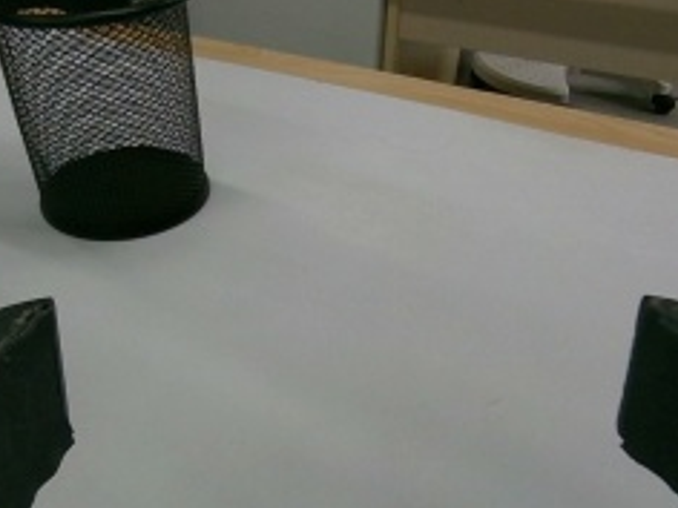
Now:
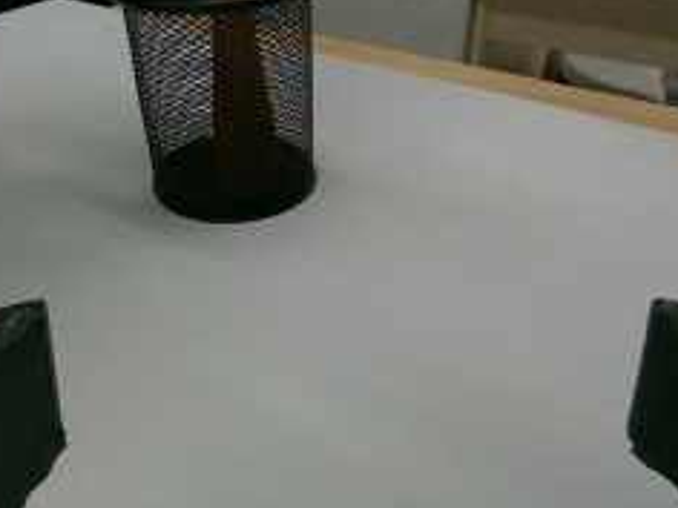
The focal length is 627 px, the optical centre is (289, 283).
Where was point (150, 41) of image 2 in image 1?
[22, 54]
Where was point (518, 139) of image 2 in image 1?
[412, 142]
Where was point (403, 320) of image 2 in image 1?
[294, 331]
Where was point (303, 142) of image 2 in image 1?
[192, 153]
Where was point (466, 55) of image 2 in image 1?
[381, 56]
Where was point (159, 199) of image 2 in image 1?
[46, 218]
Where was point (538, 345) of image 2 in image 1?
[425, 350]
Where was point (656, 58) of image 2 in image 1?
[557, 56]
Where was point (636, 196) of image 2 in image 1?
[521, 196]
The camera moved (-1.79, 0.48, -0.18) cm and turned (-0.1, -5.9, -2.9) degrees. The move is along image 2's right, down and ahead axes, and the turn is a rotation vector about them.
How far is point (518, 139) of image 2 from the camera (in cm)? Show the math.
Same point in image 1: (412, 142)
Lens distortion: small
Corrected for the turn = (412, 142) rotated by (0.1, 5.9, 2.9) degrees = (488, 145)
Shift in x = 488 − 518 = -30 px
Pixels from centre = 488 − 289 = 199 px
Depth = (focal length × move right − pixels from centre × move ahead) ÷ shift = (627 × (-1.79) − 199 × (-0.18)) ÷ (-30) = (-1122.33 − (-35.82)) ÷ (-30) = -1086.51 ÷ (-30) = 36.2 cm
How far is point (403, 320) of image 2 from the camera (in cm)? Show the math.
Same point in image 1: (294, 331)
Lens distortion: small
Corrected for the turn = (294, 331) rotated by (0.1, 5.9, 2.9) degrees = (356, 332)
Shift in x = 356 − 403 = -47 px
Pixels from centre = 356 − 289 = 67 px
Depth = (focal length × move right − pixels from centre × move ahead) ÷ shift = (627 × (-1.79) − 67 × (-0.18)) ÷ (-47) = (-1122.33 − (-12.06)) ÷ (-47) = -1110.27 ÷ (-47) = 23.6 cm
